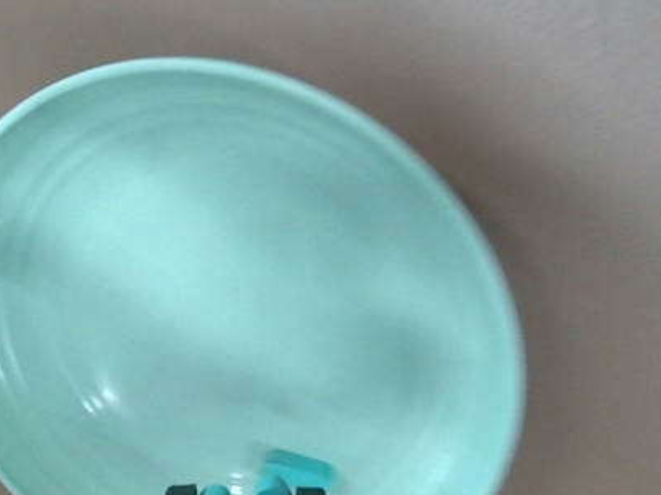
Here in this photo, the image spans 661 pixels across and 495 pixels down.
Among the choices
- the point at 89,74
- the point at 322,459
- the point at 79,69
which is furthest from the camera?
the point at 322,459

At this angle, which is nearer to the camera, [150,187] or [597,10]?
[597,10]

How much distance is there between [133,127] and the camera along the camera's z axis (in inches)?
7.59

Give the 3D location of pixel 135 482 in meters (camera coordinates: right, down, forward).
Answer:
(-0.077, 0.093, 0.242)

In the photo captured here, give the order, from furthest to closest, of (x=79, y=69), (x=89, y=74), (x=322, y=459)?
(x=322, y=459)
(x=79, y=69)
(x=89, y=74)

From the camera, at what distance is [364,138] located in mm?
177

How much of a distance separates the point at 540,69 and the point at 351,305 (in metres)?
0.088

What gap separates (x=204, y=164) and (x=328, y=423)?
3.92 inches

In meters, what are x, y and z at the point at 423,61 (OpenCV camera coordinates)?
(0.026, -0.052, 0.185)

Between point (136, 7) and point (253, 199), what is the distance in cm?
6.7

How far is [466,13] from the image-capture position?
179 millimetres

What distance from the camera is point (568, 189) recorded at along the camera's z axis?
0.190m

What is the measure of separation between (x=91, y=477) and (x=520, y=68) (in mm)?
211

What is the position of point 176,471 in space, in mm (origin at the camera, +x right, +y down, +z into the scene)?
(-60, 88, 240)

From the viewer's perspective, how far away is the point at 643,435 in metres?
0.211

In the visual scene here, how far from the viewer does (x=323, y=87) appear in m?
0.192

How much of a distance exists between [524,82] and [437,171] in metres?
0.034

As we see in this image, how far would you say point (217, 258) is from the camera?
0.687ft

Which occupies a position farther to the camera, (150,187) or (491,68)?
(150,187)

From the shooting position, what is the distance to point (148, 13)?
0.192 m

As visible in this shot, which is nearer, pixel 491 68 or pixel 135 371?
pixel 491 68

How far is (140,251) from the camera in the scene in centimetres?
21.3
